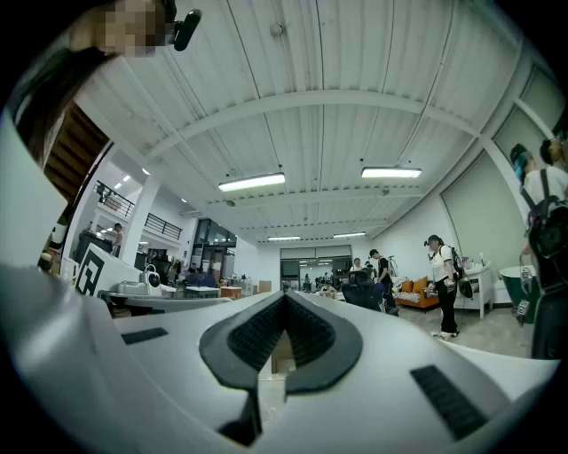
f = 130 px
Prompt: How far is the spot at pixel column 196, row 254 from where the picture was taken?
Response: 22.0 feet

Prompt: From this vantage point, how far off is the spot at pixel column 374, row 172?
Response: 6.0 feet

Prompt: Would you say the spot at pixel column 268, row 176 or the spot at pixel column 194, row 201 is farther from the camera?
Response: the spot at pixel column 194, row 201

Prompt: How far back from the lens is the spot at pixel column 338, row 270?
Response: 16.7 feet

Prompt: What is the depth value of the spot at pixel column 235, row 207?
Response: 10.4 feet

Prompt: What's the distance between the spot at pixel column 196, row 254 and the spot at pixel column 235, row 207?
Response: 18.6 feet

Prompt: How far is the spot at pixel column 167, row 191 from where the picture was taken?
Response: 17.1 feet

